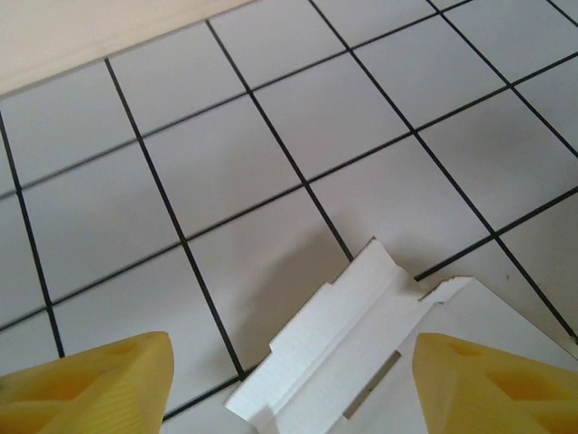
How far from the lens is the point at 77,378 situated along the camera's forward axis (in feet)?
0.233

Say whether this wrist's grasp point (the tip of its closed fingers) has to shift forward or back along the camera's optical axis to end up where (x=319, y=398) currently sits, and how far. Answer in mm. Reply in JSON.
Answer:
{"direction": "forward", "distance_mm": 125}

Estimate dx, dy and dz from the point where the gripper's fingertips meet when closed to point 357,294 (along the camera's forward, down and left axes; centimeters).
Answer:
(12.0, 1.1, -4.0)

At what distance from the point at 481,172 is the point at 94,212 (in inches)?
11.71

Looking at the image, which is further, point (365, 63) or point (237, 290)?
point (365, 63)

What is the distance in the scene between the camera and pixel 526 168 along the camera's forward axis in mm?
274

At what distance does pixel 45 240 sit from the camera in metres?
0.261

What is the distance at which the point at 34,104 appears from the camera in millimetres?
307

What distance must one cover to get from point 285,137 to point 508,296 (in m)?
0.197

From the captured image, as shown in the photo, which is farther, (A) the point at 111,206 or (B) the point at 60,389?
(A) the point at 111,206

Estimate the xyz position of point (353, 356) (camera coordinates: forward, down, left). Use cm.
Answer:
(22.7, 8.8, -4.2)

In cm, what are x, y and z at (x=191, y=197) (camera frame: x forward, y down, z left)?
(27.1, -1.6, 7.3)

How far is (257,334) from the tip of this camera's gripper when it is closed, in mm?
147

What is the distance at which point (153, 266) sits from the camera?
252 mm

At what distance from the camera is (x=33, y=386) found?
65mm

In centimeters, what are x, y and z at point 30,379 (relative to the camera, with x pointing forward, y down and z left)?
(6.7, 3.0, 4.9)

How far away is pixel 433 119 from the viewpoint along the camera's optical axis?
29.2cm

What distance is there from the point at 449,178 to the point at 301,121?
0.125 m

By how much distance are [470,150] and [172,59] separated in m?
0.268

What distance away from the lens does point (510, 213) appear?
0.260 meters

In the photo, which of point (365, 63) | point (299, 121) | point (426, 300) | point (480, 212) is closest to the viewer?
point (426, 300)

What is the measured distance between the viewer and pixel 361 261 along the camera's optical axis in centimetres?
21.1

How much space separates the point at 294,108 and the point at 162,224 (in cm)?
14.3

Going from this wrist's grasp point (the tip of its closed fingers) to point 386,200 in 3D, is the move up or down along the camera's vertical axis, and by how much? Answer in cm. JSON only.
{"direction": "up", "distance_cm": 4.8}

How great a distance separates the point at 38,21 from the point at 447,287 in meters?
0.364

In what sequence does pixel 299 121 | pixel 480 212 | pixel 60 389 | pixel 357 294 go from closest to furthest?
pixel 60 389 → pixel 357 294 → pixel 480 212 → pixel 299 121

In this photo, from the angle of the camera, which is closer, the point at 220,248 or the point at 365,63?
the point at 220,248
